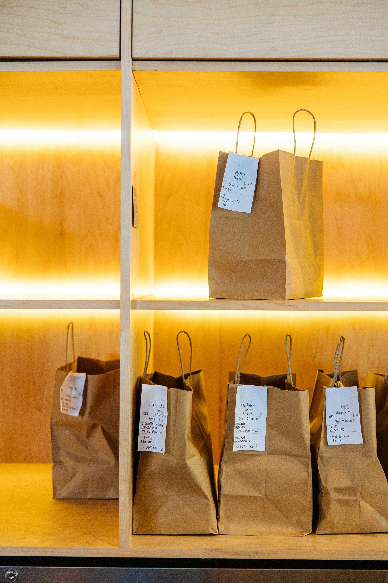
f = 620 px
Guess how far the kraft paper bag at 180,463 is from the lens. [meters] approximately 1.399 meters
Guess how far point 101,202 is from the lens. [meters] approximately 1.835 meters
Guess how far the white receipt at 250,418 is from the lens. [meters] approximately 1.424 meters
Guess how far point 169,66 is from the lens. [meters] approximately 1.368 meters
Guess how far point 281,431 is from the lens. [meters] approximately 1.420 meters
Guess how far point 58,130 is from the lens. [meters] approximately 1.830 meters
